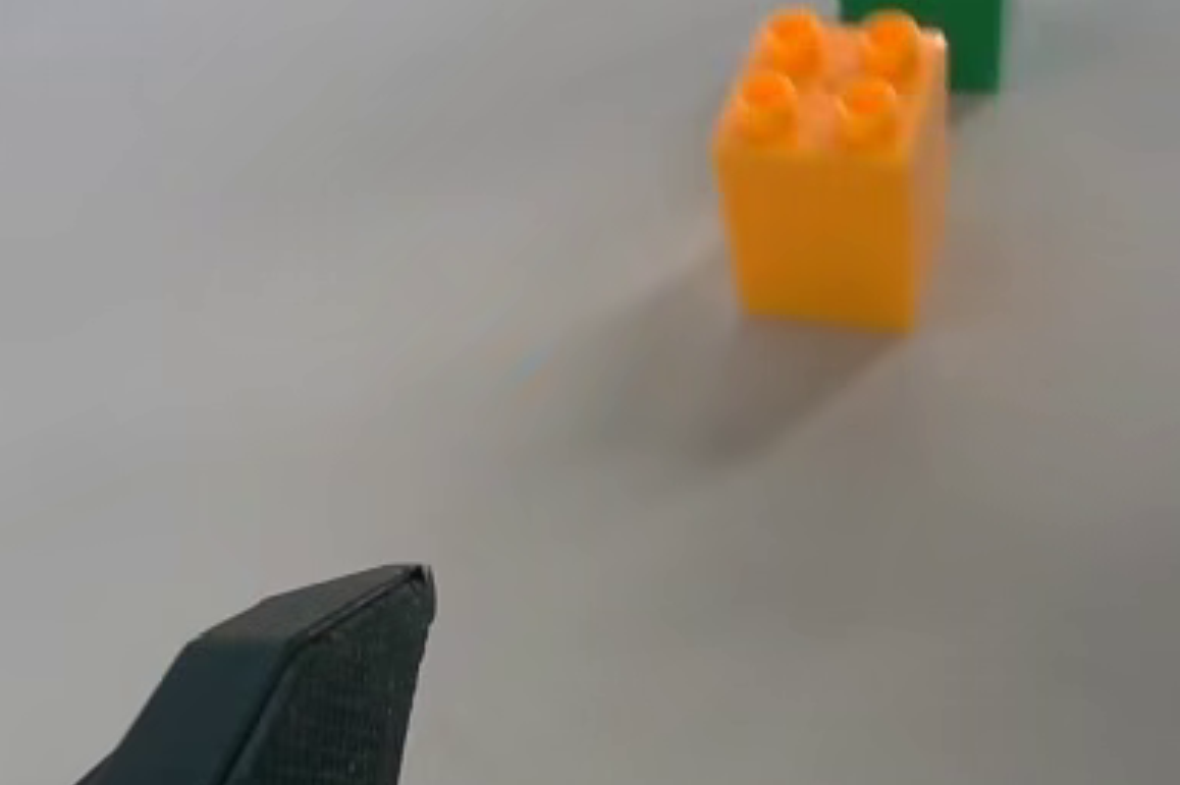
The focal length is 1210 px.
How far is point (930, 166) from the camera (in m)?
0.211
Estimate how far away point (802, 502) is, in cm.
19.7
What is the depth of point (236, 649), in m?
0.074
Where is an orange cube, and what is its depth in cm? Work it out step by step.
Position in the image: (833, 120)
Opposite edges: (824, 317), (834, 24)
Size in pixels = √((834 - 824)² + (317 - 24)²) = 293 px
Real size ≈ 5.1 cm
Depth = focal length · real size / size in pixels = 1210 · 5.1 / 293 = 21.1 cm
